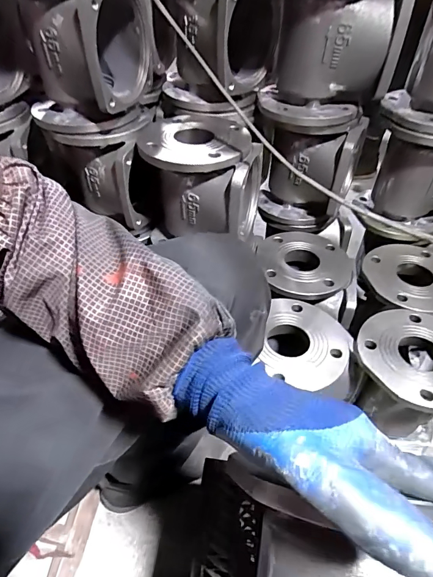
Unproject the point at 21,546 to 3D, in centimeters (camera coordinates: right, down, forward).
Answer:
(-15.1, 20.0, 27.8)

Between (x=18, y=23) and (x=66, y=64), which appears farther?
(x=18, y=23)

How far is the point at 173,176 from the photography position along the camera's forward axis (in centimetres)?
62.2

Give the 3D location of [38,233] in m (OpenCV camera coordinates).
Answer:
(-0.117, -0.035, 0.253)

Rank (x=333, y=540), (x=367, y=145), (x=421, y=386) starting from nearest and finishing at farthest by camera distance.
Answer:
(x=333, y=540) < (x=421, y=386) < (x=367, y=145)

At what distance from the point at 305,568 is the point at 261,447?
0.087 m

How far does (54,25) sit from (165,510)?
28.56 inches

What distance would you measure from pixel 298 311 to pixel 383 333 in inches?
5.28

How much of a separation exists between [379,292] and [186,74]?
1.666ft

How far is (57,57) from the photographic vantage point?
22.54 inches

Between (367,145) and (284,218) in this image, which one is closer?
(284,218)

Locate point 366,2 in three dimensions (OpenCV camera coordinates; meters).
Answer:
(0.208, -0.394, 0.567)

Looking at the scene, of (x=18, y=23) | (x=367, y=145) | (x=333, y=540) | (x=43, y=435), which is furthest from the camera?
(x=367, y=145)

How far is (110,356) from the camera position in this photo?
0.246 metres

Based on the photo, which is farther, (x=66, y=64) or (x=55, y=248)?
(x=66, y=64)

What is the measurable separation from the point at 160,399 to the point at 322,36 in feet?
1.954

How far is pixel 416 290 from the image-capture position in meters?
0.660

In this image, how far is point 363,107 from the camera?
69.3cm

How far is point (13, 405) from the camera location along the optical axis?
285 millimetres

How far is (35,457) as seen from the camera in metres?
0.279

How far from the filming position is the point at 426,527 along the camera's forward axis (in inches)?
6.16

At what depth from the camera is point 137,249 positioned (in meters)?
0.259

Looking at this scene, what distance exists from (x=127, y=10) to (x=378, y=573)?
0.730 meters
